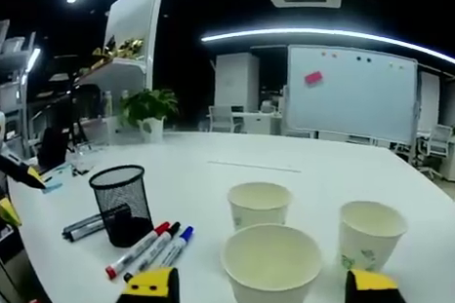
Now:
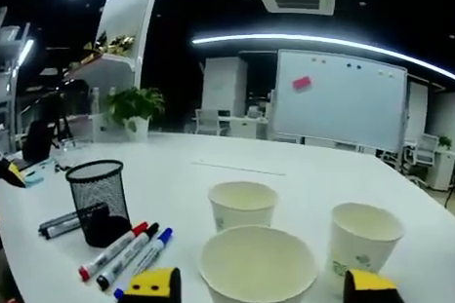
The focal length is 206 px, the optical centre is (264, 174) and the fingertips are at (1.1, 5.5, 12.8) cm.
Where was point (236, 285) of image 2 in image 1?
[254, 277]
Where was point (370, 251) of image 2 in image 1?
[375, 247]
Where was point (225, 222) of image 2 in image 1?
[242, 221]
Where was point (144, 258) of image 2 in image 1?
[168, 255]
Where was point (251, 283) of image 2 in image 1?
[266, 274]
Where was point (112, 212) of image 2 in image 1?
[135, 214]
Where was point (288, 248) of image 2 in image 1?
[299, 245]
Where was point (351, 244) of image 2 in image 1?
[357, 239]
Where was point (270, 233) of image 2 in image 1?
[283, 231]
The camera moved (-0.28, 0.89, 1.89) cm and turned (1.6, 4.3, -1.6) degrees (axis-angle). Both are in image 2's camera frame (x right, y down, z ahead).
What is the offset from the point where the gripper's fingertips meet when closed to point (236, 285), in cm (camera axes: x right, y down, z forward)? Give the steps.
In image 1: (254, 277)
Lens distortion: too large to triangulate
Estimated depth ≈ 14.3 cm
Right of the camera ≈ -2.2 cm
Down from the camera ≈ 8.8 cm
Offset = (right, down, depth) - fingertips = (-2.2, 8.8, 14.3) - (1.1, 5.5, 12.8) = (-3.3, 3.3, 1.5) cm
Between the fingers? no
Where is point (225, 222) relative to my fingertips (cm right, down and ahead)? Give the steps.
In image 1: (242, 221)
Lens distortion: small
Corrected for the turn = (242, 221) rotated by (-1.6, -4.3, 1.6) degrees = (225, 227)
Parallax in y = 227 - 222 = 5 px, too small to triangulate
Estimated depth ≈ 19.2 cm
Right of the camera ≈ -3.8 cm
Down from the camera ≈ 4.7 cm
Offset = (right, down, depth) - fingertips = (-3.8, 4.7, 19.2) - (1.1, 5.5, 12.8) = (-4.9, -0.8, 6.4) cm
Between the fingers? no
